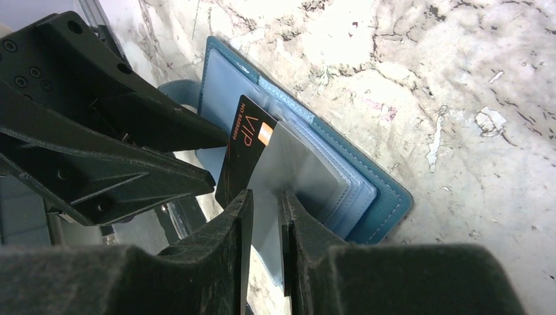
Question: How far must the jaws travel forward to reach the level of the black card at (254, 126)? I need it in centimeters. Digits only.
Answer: 3.4

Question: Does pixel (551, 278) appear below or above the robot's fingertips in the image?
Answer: below

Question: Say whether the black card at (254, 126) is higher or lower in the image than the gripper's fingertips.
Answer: higher

